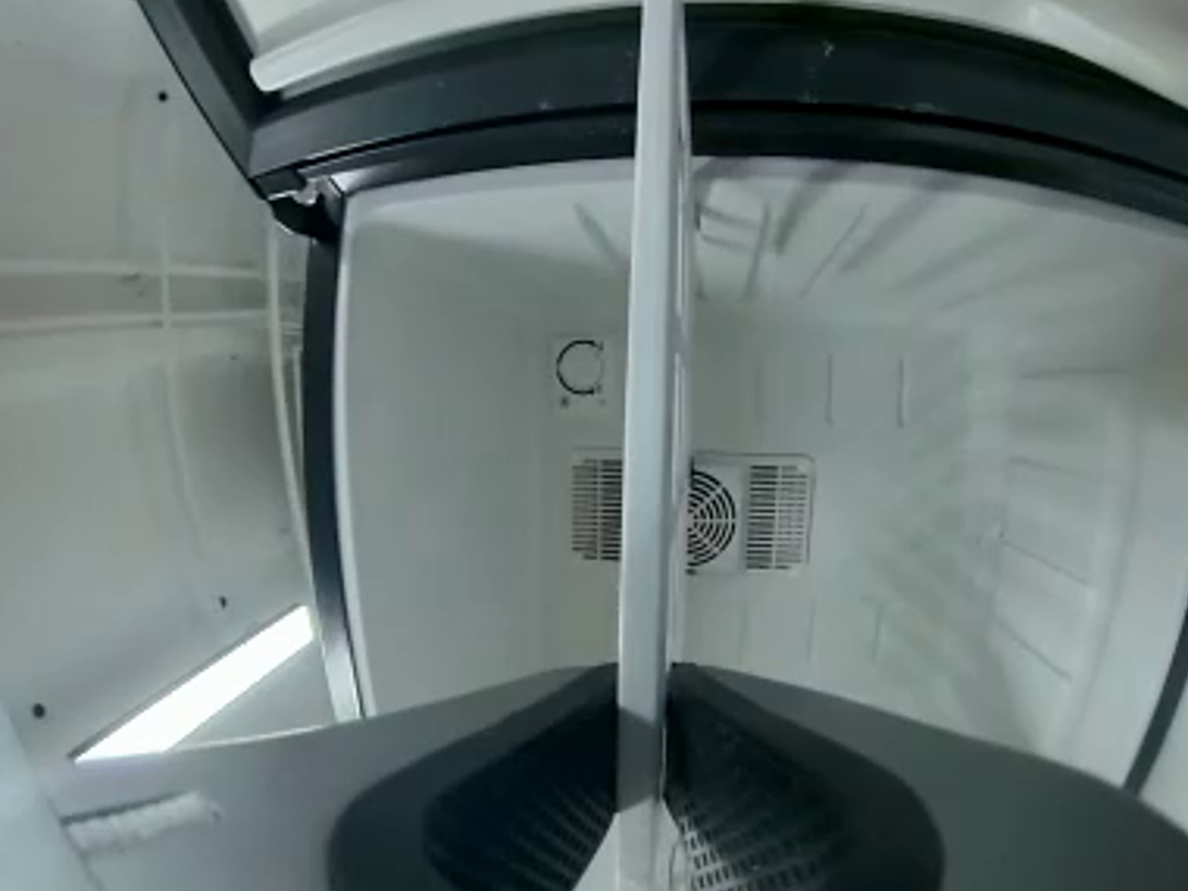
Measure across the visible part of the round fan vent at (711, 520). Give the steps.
Physical span ≈ 7.1 cm
Opposite edges: (711, 476), (711, 561)
Span in pixels = 561 - 476 = 85 px
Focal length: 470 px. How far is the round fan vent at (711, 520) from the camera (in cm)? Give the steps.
Depth = focal length * physical span / span in pixels = 470 * 7.1 / 85 = 39.3 cm
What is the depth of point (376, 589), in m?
0.22
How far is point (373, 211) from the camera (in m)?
0.19
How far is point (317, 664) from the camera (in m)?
2.44
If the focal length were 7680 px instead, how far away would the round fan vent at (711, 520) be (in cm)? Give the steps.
Depth = focal length * physical span / span in pixels = 7680 * 7.1 / 85 = 641.5 cm
